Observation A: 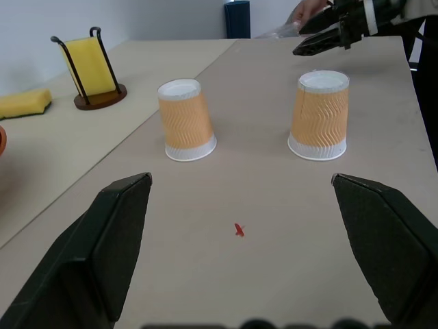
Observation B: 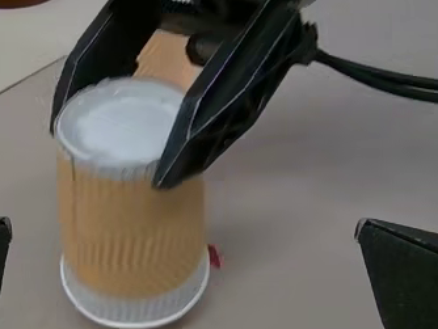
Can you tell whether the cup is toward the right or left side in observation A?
right
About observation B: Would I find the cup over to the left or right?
left
